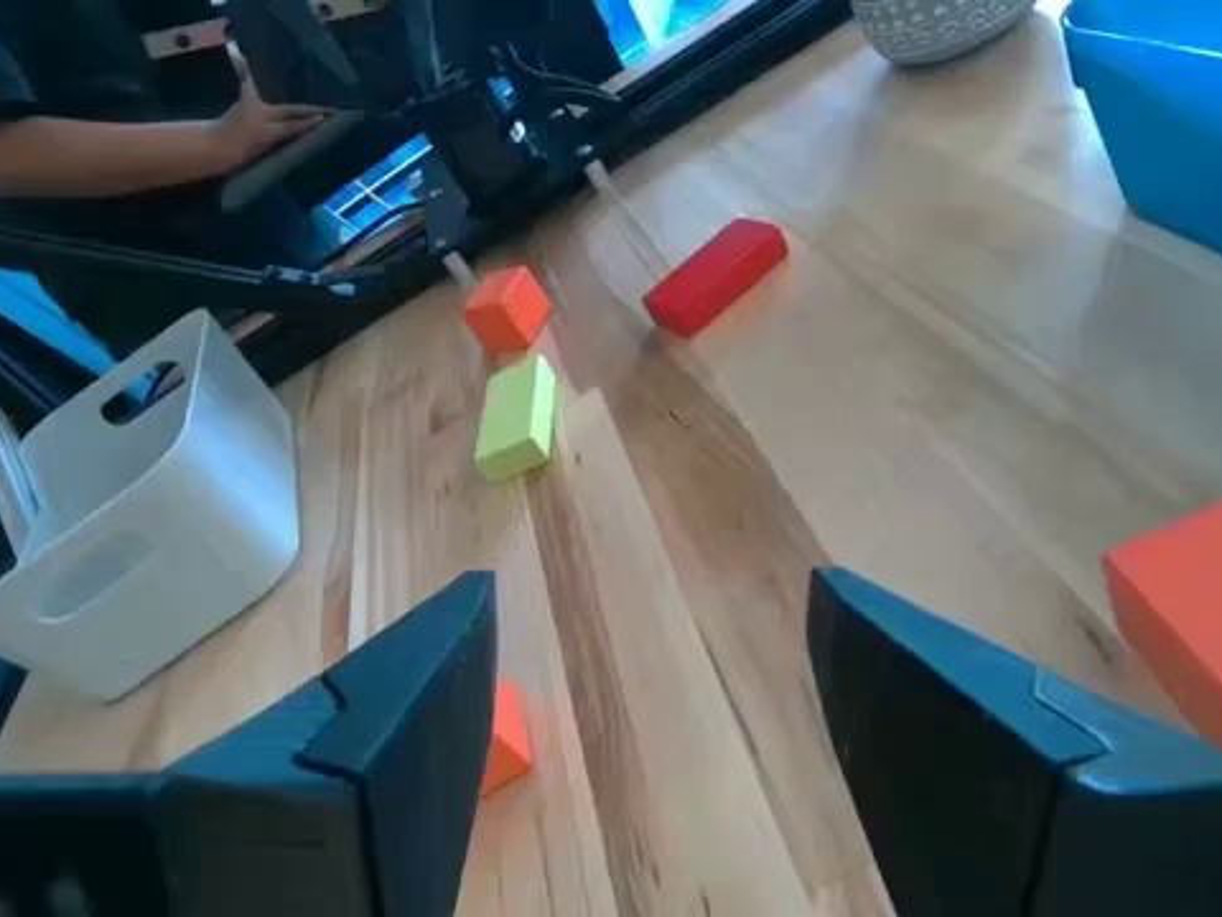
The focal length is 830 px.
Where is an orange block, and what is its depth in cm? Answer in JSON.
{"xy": [507, 304], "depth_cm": 40.2}
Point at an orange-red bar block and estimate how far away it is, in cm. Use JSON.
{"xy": [512, 773], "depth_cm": 23.6}
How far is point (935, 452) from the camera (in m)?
0.241
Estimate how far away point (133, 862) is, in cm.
3.6
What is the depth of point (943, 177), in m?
0.336
